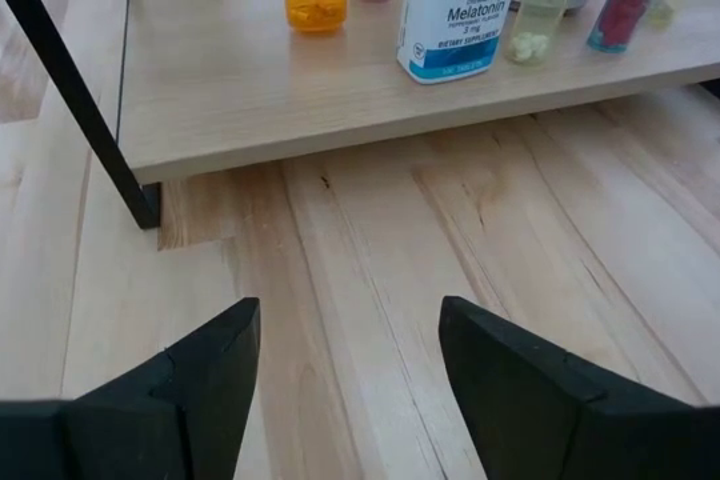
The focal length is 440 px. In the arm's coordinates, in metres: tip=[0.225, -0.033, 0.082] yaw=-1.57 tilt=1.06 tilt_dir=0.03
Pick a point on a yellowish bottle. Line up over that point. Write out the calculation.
Yellowish bottle: pixel (311, 20)
Where the gripper would land: (355, 432)
Offset right in the picture ≈ -0.017 m
Offset up in the picture ≈ 0.226 m
Picture right, in the arm's axes = (cos(yaw), sin(yaw)) = (cos(-1.57), sin(-1.57)) = (0.001, -1.000)
Picture up, in the arm's axes = (-sin(yaw), cos(yaw)) = (1.000, 0.001)
Move = offset right × picture right + offset up × picture up = -0.017 × (0.001, -1.000) + 0.226 × (1.000, 0.001) = (0.226, 0.017) m
New position = tip + move = (0.225, -0.033) + (0.226, 0.017) = (0.451, -0.016) m
Distance to move = √(0.226² + 0.017²) = 0.227 m
Lined up already (within 0.02 m)? 0.227 ≥ 0.02, so no
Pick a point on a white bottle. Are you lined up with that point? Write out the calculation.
White bottle: pixel (450, 31)
Where the gripper would land: (355, 432)
Offset right in the picture ≈ 0.055 m
Offset up in the picture ≈ 0.165 m
Picture right, in the arm's axes = (cos(yaw), sin(yaw)) = (cos(-1.57), sin(-1.57)) = (0.001, -1.000)
Picture up, in the arm's axes = (-sin(yaw), cos(yaw)) = (1.000, 0.001)
Move = offset right × picture right + offset up × picture up = 0.055 × (0.001, -1.000) + 0.165 × (1.000, 0.001) = (0.165, -0.055) m
New position = tip + move = (0.225, -0.033) + (0.165, -0.055) = (0.390, -0.088) m
Distance to move = √(0.165² + (-0.055)²) = 0.174 m
Lined up (within 0.02 m)? 0.174 ≥ 0.02, so no
